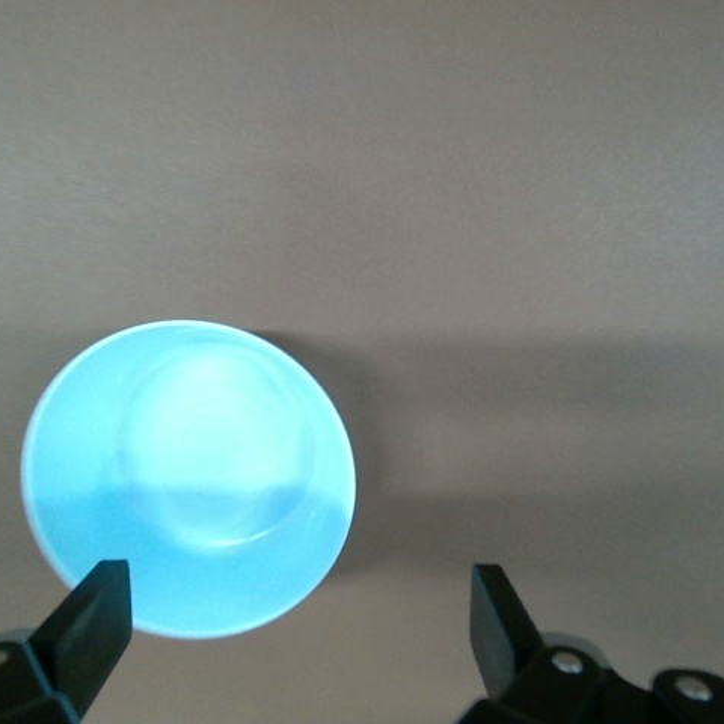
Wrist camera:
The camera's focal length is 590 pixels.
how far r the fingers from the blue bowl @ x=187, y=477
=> 0.107 m
